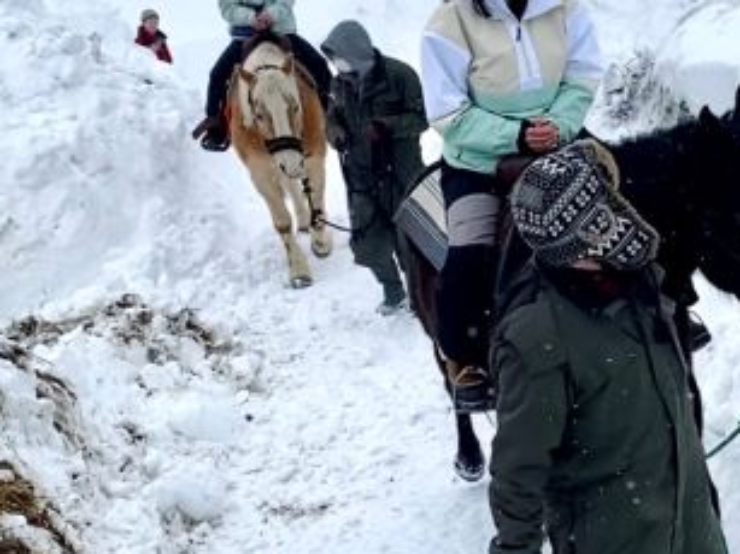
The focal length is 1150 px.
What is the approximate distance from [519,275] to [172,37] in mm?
15446

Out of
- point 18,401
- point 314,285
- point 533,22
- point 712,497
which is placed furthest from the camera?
point 314,285

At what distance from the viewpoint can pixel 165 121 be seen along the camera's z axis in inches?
441

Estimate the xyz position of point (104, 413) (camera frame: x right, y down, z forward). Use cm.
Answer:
(-132, 69, 620)

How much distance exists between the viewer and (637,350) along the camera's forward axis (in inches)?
113

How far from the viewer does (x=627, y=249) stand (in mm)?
2765

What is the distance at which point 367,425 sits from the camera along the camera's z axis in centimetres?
662

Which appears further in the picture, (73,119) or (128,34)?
(128,34)

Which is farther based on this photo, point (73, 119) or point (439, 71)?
point (73, 119)

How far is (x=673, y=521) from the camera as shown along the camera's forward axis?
2.95 metres

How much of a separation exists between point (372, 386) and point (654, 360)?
432cm

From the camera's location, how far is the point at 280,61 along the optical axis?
9447mm

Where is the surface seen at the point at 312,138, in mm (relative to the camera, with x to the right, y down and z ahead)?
(-467, -1176, 9945)

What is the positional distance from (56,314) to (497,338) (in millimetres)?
5837

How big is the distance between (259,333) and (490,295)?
14.9ft

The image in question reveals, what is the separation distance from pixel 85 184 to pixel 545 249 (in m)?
7.95

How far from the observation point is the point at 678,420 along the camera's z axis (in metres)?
2.96

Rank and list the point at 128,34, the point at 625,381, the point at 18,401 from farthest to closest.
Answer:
the point at 128,34 > the point at 18,401 > the point at 625,381

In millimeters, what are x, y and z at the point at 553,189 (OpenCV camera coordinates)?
(444, -213, 2761)

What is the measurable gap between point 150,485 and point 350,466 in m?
1.01

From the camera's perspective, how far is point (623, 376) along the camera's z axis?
112 inches

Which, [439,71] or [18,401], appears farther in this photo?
[18,401]

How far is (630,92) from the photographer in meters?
8.64
